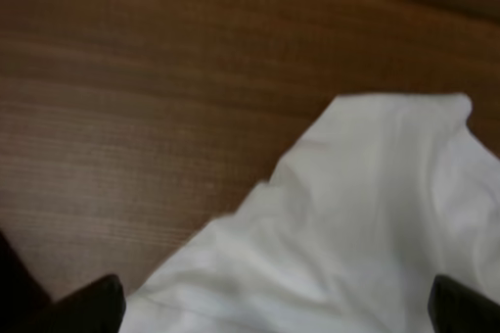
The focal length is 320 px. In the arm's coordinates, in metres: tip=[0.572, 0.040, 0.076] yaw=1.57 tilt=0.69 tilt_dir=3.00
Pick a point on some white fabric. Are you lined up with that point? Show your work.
White fabric: pixel (390, 206)
Where the gripper would land if lowered vertically: (259, 272)
Offset right in the image ≈ 0.079 m
Offset up in the image ≈ 0.038 m
Image right, in the arm's axes = (cos(yaw), sin(yaw)) = (cos(1.57), sin(1.57)) = (0.001, 1.000)
Image up, in the arm's axes = (-sin(yaw), cos(yaw)) = (-1.000, 0.001)
Move = offset right × image right + offset up × image up = 0.079 × (0.001, 1.000) + 0.038 × (-1.000, 0.001) = (-0.038, 0.079) m
Goal = tip + move = (0.572, 0.040) + (-0.038, 0.079) = (0.534, 0.119) m
Distance to move = √((-0.038)² + 0.079²) = 0.088 m
Lined up (within 0.02 m)? 0.088 ≥ 0.02, so no
